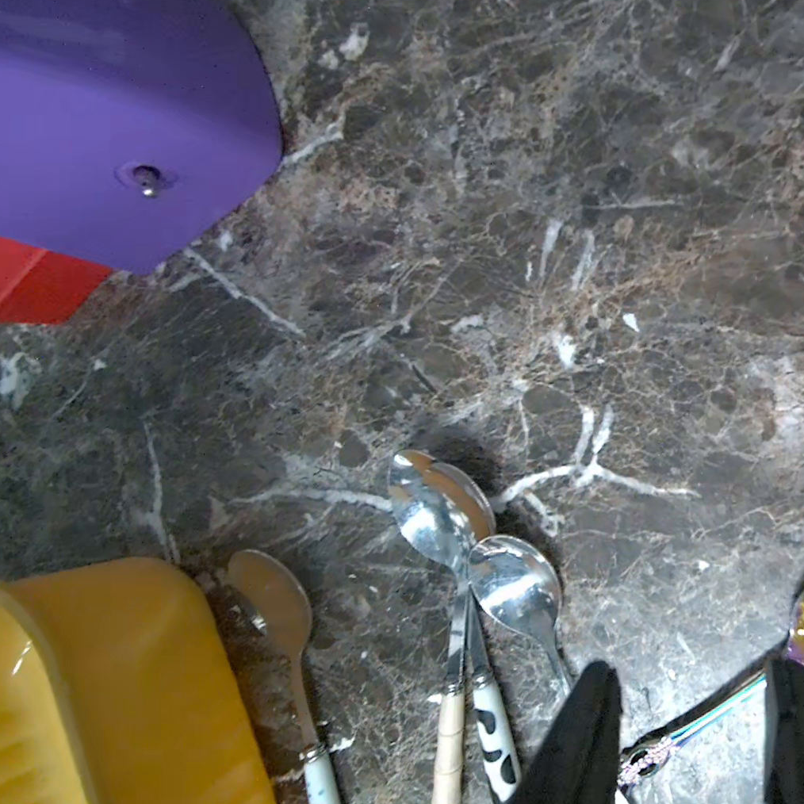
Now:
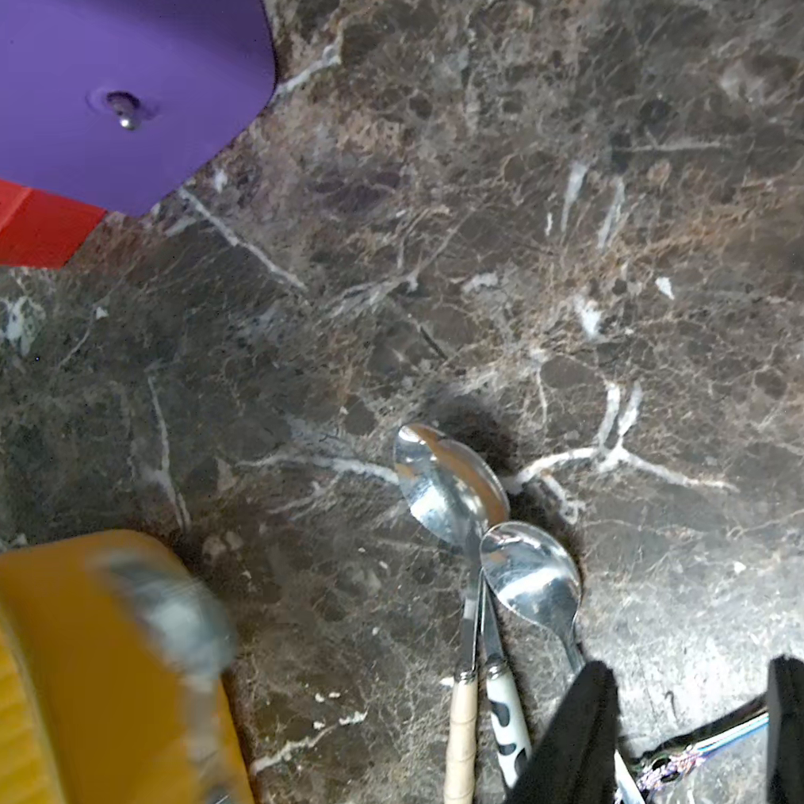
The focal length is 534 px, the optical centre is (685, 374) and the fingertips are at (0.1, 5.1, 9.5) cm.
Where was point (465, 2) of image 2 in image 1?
[454, 88]
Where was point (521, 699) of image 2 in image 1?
[506, 708]
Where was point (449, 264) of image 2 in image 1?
[440, 308]
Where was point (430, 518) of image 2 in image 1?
[421, 539]
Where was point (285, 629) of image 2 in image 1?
[272, 662]
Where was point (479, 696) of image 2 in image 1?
[466, 709]
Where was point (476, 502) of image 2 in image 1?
[463, 518]
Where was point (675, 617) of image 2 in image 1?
[648, 616]
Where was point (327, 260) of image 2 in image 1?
[326, 308]
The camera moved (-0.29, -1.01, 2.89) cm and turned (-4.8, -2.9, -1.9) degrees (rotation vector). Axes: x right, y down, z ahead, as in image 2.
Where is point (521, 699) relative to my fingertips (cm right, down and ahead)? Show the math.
Match in image 1: (506, 708)
Lens distortion: small
Corrected for the turn = (506, 708) rotated by (4.8, 2.9, 1.9) degrees = (533, 639)
Disparity in y = 639 - 699 = -60 px
Pixels from centre = 639 - 374 = 265 px
Depth = (focal length * move down - pixels from centre * move ahead) / disparity = (534 * (-1.01) - 265 * 2.89) / (-60) = (-539.34 - 765.85) / (-60) = -1305.19 / (-60) = 21.8 cm
Right of the camera: about -6.7 cm
Down from the camera: about 12.4 cm
Offset = (right, down, depth) - fingertips = (-6.7, 12.4, 21.8) - (0.1, 5.1, 9.5) = (-6.8, 7.3, 12.3) cm
Is that point where the fingertips would close? no
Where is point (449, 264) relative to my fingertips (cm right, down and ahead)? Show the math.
Match in image 1: (440, 308)
Lens distortion: small
Corrected for the turn = (440, 308) rotated by (4.8, 2.9, 1.9) degrees = (472, 256)
Disparity in x = 472 - 449 = 23 px
Pixels from centre = 472 - 685 = -213 px
Depth = (focal length * move right - pixels from centre * move ahead) / disparity = (534 * (-0.29) - (-213) * 2.89) / 23 = (-154.86 - (-615.57)) / 23 = 460.71 / 23 = 20.0 cm
Right of the camera: about -8.8 cm
Down from the camera: about -3.9 cm
Offset = (right, down, depth) - fingertips = (-8.8, -3.9, 20.0) - (0.1, 5.1, 9.5) = (-8.9, -9.0, 10.5) cm
Is that point where the fingertips would close? no
